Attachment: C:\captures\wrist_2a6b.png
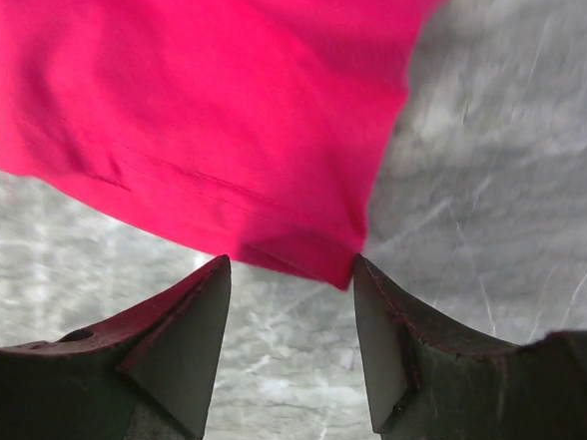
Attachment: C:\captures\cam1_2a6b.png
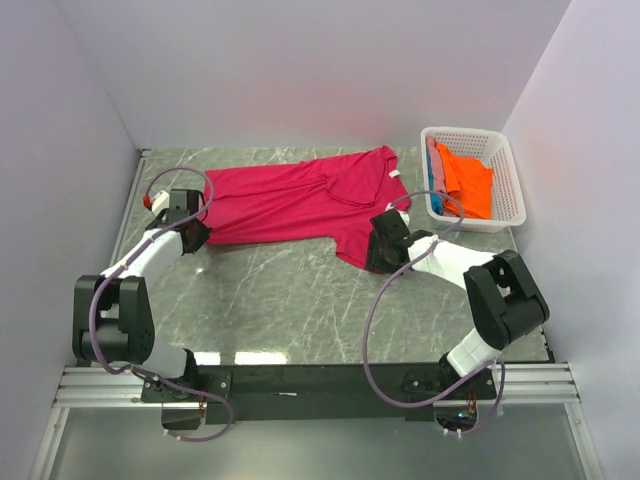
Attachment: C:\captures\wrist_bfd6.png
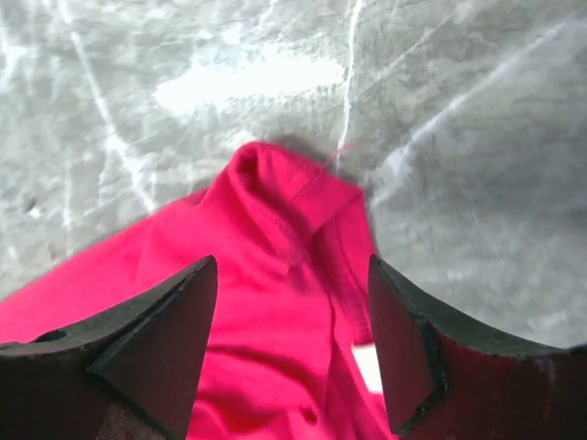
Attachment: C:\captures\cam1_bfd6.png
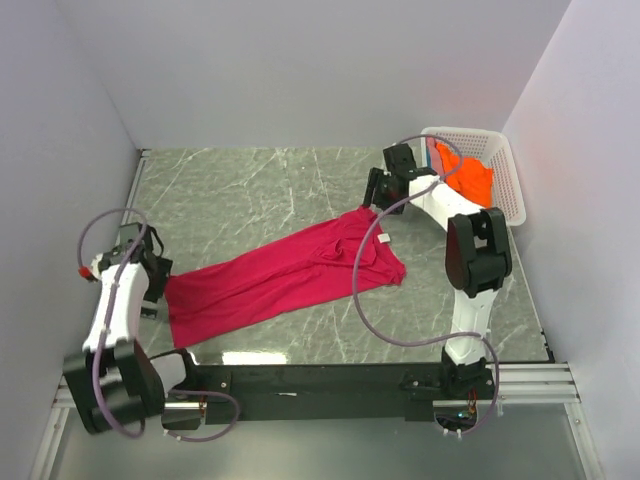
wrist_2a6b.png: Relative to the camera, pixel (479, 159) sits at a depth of 13.1 cm.
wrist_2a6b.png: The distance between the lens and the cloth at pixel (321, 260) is 15.3 cm.
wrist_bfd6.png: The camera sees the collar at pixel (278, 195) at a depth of 19.1 cm.
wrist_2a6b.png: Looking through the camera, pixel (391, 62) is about 12.0 cm away.
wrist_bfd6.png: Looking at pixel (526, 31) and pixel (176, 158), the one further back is pixel (176, 158).
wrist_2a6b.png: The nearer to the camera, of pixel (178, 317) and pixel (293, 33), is pixel (178, 317).
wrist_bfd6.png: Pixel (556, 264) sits 17.0 cm from the camera.
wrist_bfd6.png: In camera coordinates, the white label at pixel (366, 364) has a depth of 19.8 cm.
